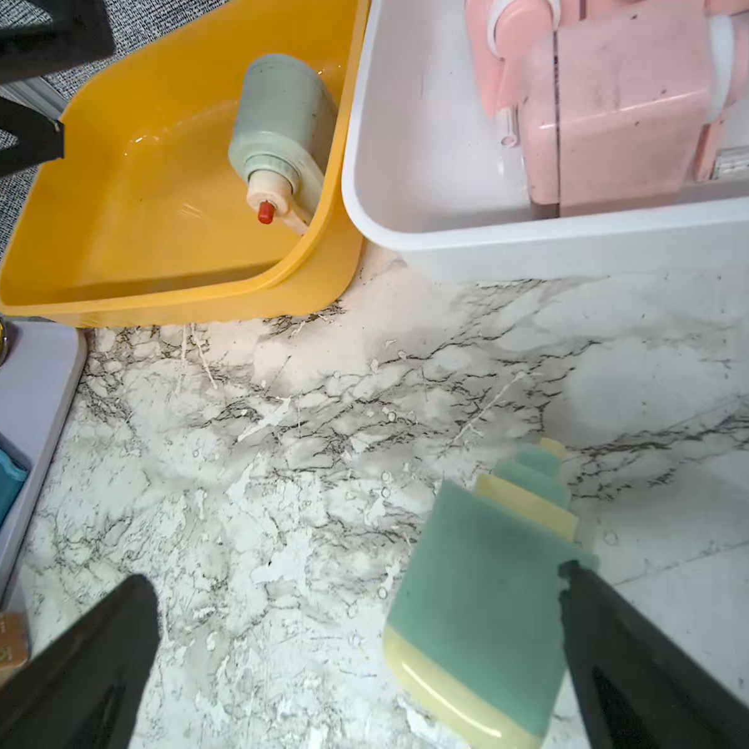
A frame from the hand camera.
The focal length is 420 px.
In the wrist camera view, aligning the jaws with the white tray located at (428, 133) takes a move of 5 cm right and 9 cm up.
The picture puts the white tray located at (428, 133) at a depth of 28 cm.
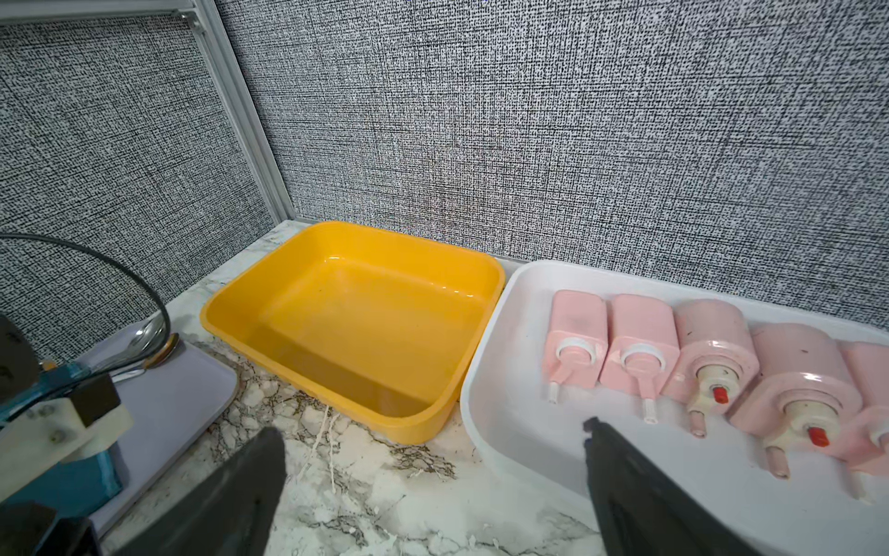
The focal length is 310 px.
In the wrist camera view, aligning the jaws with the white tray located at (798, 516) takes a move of 29 cm right and 18 cm down.
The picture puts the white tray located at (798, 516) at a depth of 24 cm.
